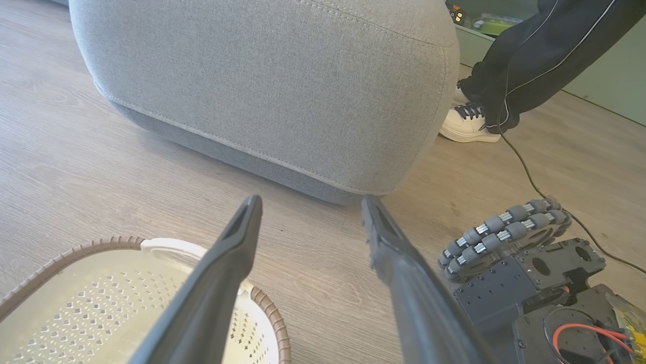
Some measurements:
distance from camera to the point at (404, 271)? About 6.9 centimetres.
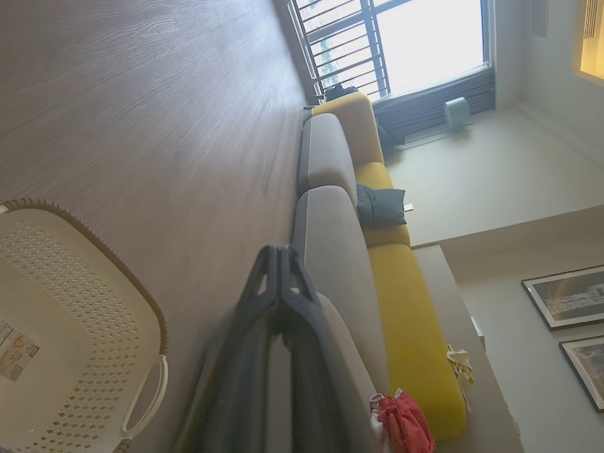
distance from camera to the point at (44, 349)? About 42.0 centimetres.
